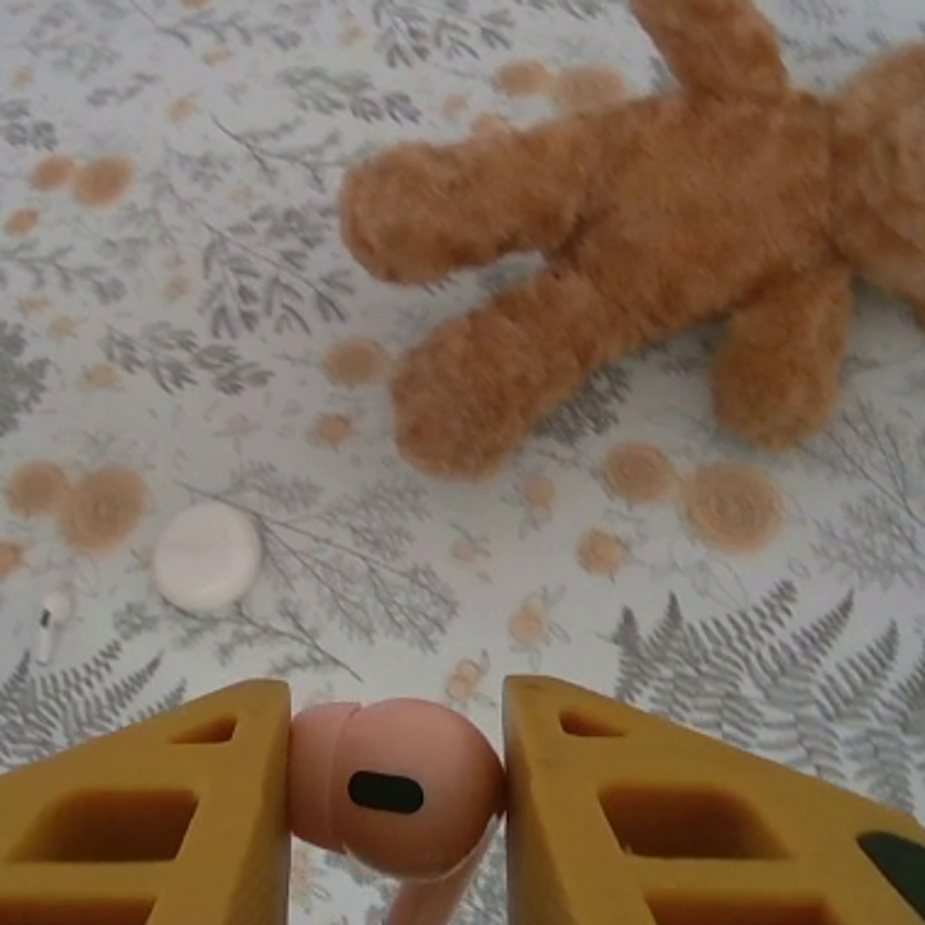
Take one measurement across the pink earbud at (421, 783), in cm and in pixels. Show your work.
Actual size: about 1.6 cm
Opposite edges: (340, 853), (480, 734)
Size in the image = sqrt((480 - 340)^2 + (853 - 734)^2) = 184 px
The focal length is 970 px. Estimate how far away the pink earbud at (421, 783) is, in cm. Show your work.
Depth = focal length * actual size / size in the image = 970 * 1.6 / 184 = 8.4 cm
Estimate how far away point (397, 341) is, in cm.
48.1
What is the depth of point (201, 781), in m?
0.071
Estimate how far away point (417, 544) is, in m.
0.425
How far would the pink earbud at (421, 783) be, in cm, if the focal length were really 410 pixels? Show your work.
Depth = focal length * actual size / size in the image = 410 * 1.6 / 184 = 3.6 cm
